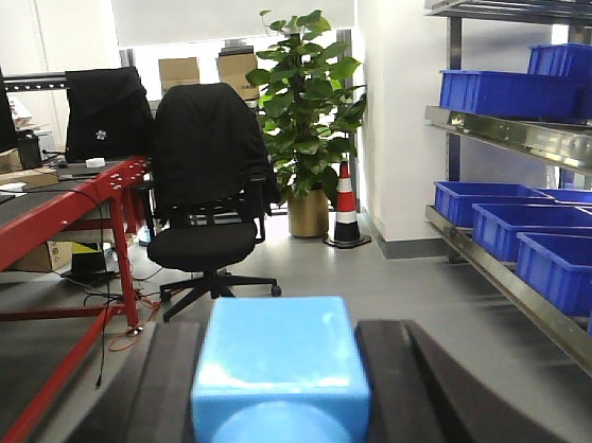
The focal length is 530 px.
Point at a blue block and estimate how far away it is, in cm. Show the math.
Pixel: (280, 390)
Edge pixels: (192, 392), (369, 392)
Size in pixels = 369 - 192 = 177 px
Real size ≈ 2.8 cm
Depth = focal length · real size / size in pixels = 530 · 2.8 / 177 = 8.4 cm
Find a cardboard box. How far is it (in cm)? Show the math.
Pixel: (181, 70)
Edge pixels: (160, 76), (197, 69)
Size in pixels = √((197 - 160)² + (76 - 69)²) = 38 px
Real size ≈ 22.1 cm
Depth = focal length · real size / size in pixels = 530 · 22.1 / 38 = 308.2 cm
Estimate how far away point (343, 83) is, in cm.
335.1
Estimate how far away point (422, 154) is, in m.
2.769
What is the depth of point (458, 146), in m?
2.697
